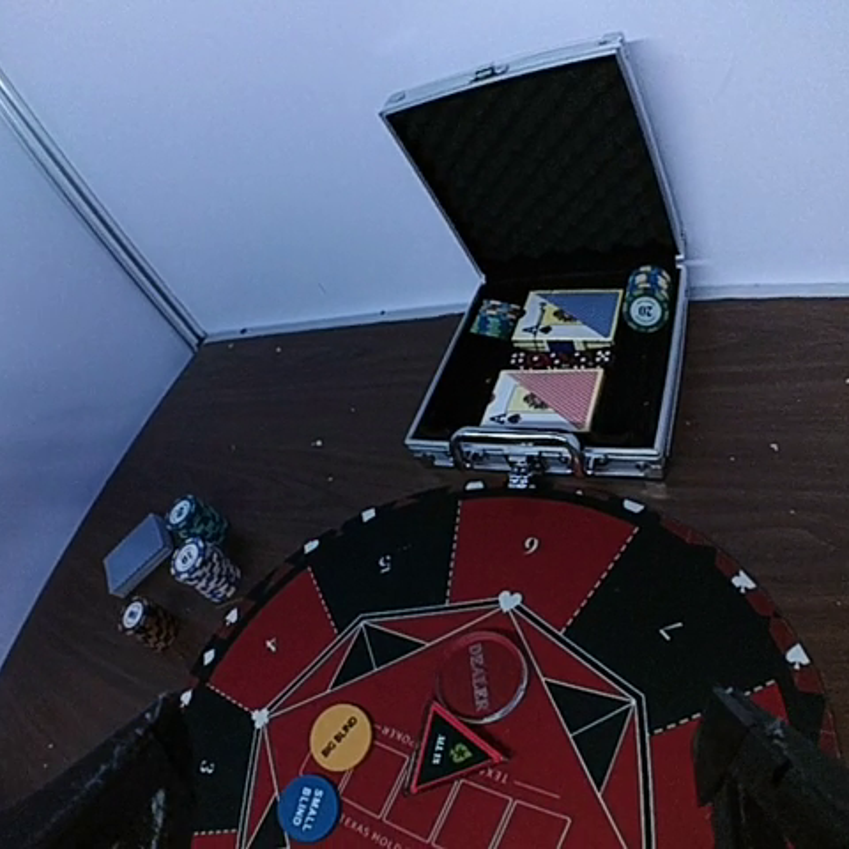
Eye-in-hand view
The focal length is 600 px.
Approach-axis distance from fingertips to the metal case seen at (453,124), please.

About 43 centimeters

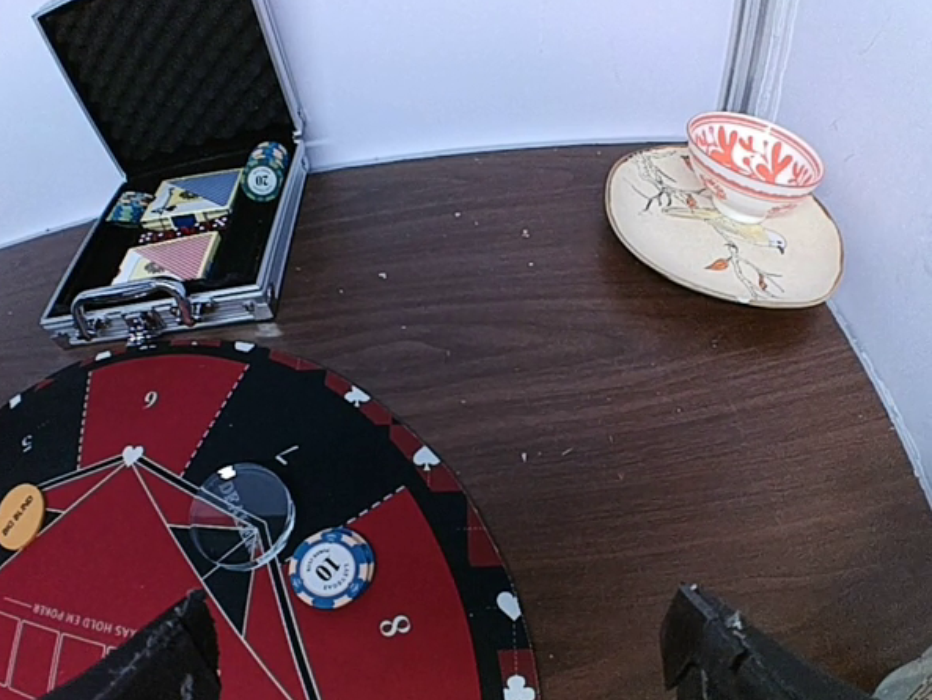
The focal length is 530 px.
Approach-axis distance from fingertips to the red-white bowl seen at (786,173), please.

About 32 centimeters

